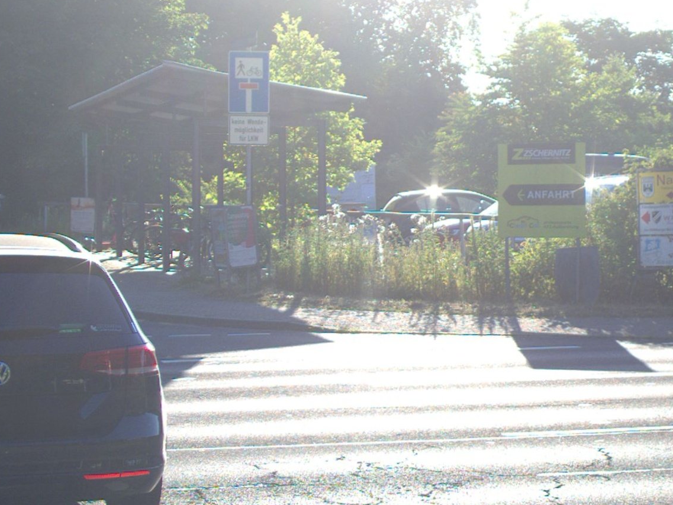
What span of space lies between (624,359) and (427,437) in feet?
23.4

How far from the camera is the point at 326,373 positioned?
20.0 metres

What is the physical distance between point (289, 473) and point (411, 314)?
1364cm

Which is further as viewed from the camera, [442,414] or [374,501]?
[442,414]

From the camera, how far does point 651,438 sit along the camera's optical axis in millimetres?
14248

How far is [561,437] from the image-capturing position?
14411 millimetres

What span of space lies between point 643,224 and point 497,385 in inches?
362

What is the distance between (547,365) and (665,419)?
5.04 metres

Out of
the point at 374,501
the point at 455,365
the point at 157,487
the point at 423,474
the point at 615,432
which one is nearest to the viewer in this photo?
the point at 157,487

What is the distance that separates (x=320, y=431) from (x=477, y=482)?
2.93m

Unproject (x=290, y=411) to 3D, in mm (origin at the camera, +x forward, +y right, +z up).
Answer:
(16374, -374, -1277)

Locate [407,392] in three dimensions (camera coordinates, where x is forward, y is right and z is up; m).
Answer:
(17.80, 0.62, -1.22)

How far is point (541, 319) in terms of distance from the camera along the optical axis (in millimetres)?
25486

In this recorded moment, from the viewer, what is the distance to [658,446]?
13.9 meters

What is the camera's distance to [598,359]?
2112 cm

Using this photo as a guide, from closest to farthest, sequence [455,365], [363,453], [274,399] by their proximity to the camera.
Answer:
[363,453] < [274,399] < [455,365]

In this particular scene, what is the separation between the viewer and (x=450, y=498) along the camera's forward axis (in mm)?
11516

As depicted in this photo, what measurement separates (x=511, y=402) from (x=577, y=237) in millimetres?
10256

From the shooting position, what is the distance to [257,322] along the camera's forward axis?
25688mm

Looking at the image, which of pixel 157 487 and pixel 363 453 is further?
pixel 363 453

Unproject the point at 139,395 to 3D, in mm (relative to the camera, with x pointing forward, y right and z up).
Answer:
(9060, -877, -633)

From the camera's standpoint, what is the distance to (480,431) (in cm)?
1491

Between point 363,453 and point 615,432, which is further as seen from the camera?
point 615,432
